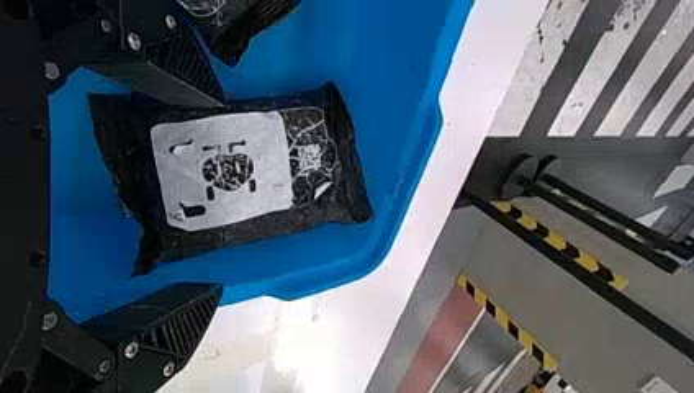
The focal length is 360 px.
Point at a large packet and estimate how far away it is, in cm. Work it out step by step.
Position in the image: (238, 174)
Edge pixels: (117, 184), (353, 129)
Apparent span = sqrt((353 - 117)**2 + (184 - 129)**2) = 242 px
True span ~ 12.7 cm
Depth = focal length * true span / apparent span = 360 * 12.7 / 242 = 18.9 cm
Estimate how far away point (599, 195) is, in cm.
359.3
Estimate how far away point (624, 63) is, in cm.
222.4
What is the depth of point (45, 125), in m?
0.09
